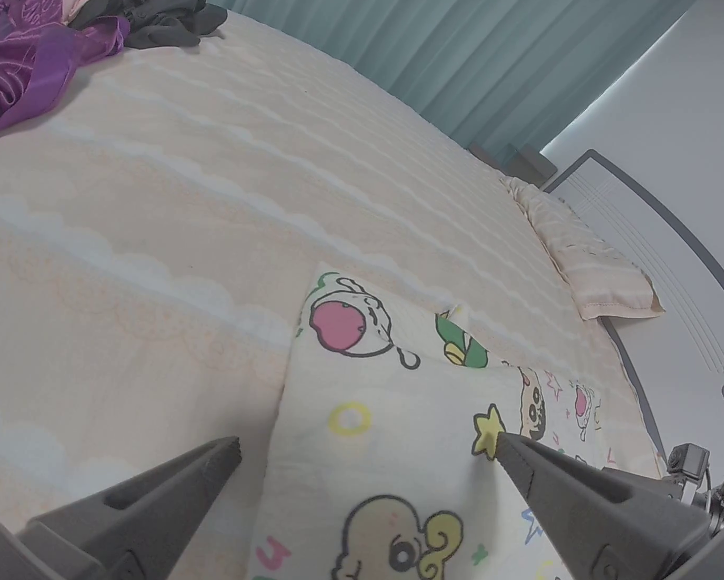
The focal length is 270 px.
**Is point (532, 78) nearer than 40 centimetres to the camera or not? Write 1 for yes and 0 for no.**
0

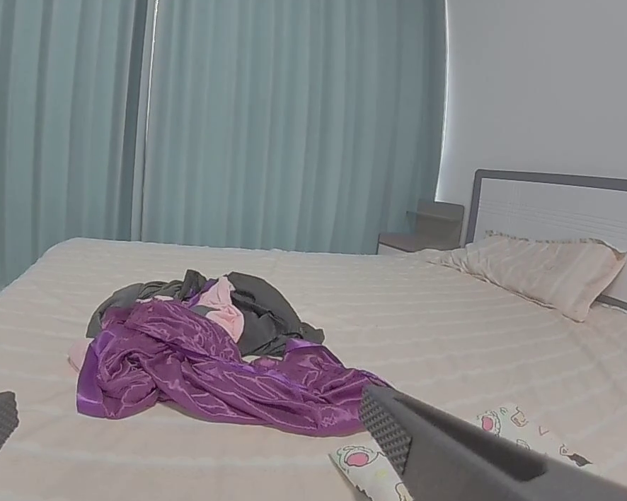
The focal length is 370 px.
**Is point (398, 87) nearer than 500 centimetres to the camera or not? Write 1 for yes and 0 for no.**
1

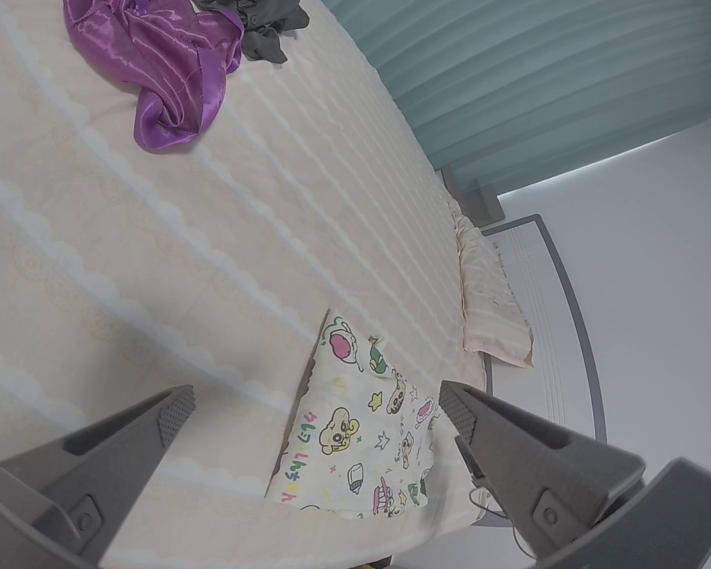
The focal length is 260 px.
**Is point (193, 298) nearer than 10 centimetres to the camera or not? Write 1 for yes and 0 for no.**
0

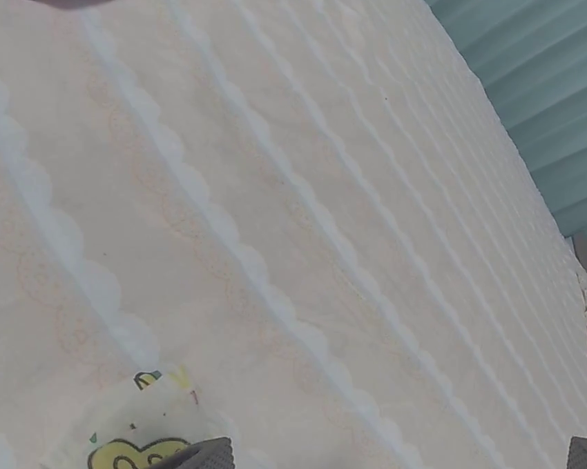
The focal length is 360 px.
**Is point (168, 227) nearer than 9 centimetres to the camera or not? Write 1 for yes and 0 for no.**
0

